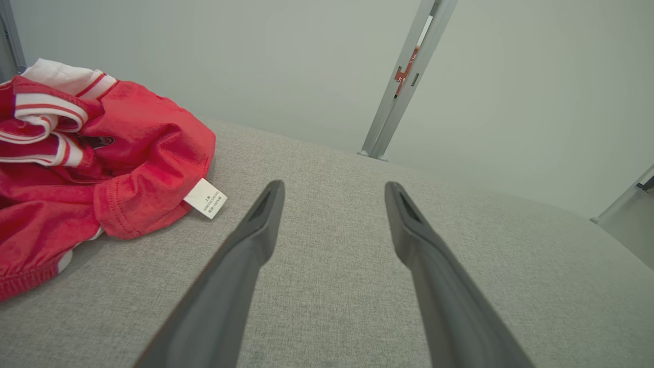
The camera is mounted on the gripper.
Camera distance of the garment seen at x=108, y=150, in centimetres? Maybe 21.3 cm.
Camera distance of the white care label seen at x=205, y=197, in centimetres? Maybe 23.3 cm.
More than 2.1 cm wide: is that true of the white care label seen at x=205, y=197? Yes
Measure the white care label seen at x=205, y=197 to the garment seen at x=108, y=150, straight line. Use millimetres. It's about 92 mm.
